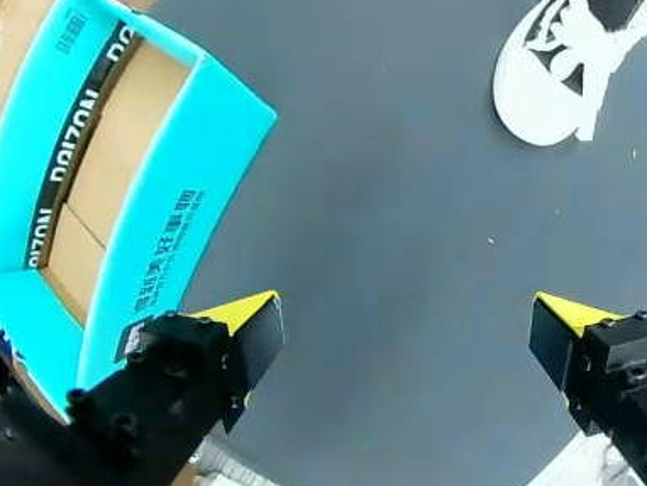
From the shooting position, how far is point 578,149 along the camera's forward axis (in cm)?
26.4

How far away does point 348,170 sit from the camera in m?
0.310

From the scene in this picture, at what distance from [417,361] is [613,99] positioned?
33.0 centimetres

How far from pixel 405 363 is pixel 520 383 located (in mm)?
121

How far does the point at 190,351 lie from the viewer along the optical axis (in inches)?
3.13

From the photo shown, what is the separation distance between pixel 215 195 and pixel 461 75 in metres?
0.245

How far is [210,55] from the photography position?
0.325 meters

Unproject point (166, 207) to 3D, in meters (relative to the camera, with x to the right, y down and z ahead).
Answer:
(-0.112, -0.020, 0.237)

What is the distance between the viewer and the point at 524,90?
0.780 feet

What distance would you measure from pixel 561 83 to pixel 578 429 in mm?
380

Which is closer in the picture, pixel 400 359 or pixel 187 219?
pixel 187 219

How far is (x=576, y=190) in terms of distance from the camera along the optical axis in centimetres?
27.0

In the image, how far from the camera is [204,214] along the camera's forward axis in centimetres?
30.1

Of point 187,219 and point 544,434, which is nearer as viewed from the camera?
point 187,219

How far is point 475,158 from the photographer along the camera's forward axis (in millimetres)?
286

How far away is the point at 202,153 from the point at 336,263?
15.0cm

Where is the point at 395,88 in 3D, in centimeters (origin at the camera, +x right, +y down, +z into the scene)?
(6.1, -13.7, 29.3)

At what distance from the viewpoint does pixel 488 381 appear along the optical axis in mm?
310

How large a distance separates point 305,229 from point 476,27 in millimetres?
250

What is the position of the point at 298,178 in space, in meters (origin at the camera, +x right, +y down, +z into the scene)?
(-0.023, -0.057, 0.320)
